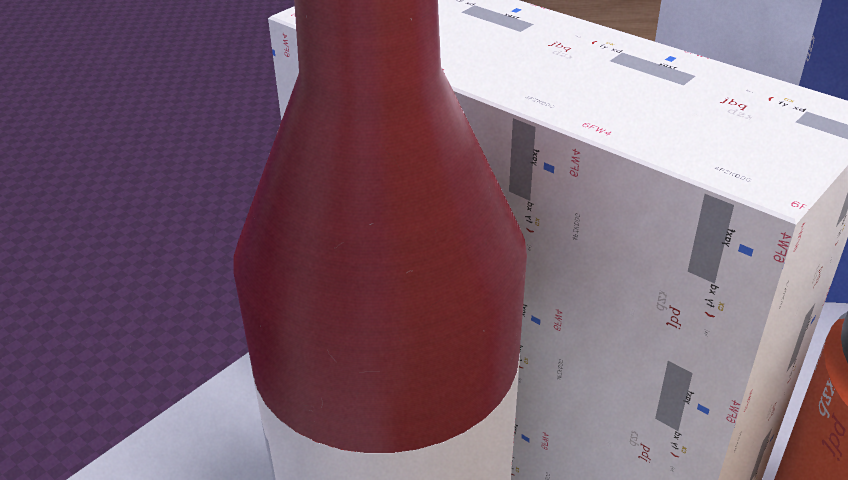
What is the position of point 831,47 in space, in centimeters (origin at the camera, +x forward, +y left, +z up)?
(43.9, -20.3, 9.6)

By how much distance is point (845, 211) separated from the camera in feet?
0.79

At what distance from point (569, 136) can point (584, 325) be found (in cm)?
6.1

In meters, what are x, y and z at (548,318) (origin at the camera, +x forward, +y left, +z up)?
(0.269, -0.038, -0.024)

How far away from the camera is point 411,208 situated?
0.634ft

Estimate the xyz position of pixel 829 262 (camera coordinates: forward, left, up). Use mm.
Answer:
(253, -116, -6)

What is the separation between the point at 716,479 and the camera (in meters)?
0.25

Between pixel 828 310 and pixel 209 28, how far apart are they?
279.2cm

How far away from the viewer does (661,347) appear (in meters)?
0.24

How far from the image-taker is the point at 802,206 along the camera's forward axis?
201 millimetres

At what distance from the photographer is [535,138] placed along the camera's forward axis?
0.24 metres

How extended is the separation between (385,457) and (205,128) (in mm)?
2354

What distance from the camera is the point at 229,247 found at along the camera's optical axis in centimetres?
204.0

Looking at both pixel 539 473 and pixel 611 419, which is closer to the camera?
pixel 611 419

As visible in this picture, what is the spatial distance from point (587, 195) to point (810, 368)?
0.27 metres

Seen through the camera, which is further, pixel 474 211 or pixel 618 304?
pixel 618 304

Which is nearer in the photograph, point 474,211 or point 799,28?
point 474,211

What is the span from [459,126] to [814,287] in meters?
0.12

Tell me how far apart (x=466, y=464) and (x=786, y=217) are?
10.3cm

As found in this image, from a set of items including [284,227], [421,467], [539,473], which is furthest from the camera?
[539,473]

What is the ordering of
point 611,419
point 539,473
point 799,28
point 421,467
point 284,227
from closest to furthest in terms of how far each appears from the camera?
point 284,227 < point 421,467 < point 611,419 < point 539,473 < point 799,28

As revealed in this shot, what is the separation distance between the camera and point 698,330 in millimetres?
231

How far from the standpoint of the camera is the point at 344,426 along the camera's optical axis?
21.7cm
